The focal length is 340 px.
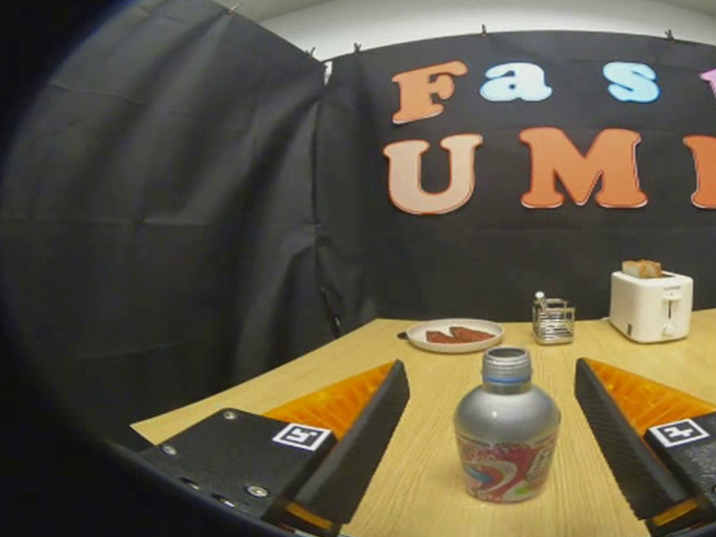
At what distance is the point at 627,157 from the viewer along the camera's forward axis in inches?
24.99

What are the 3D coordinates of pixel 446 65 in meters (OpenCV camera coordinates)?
(0.216, -0.713, 0.859)

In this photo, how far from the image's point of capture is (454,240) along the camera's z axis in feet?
2.961

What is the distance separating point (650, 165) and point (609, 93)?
267mm

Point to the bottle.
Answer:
(506, 429)

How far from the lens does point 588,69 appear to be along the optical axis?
2.123ft

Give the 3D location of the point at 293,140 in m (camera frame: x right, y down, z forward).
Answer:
(-0.249, -0.479, 1.086)

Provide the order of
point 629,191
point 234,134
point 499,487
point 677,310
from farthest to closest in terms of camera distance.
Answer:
point 234,134 > point 629,191 > point 677,310 > point 499,487

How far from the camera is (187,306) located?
32.95 inches

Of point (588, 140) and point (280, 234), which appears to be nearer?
point (588, 140)

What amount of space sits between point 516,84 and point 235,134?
32.85 inches

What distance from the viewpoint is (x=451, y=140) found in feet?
2.870

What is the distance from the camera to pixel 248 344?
972 millimetres

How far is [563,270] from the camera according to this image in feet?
2.500

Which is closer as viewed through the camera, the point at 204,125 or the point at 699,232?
the point at 699,232

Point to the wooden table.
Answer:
[419,505]

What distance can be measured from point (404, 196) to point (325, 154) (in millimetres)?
331

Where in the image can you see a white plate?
(454,335)

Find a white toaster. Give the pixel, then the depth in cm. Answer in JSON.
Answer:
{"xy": [651, 305], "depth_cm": 46.7}

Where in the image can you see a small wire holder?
(552, 321)

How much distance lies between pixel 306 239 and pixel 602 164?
2.969ft

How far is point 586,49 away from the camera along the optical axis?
63.7 centimetres
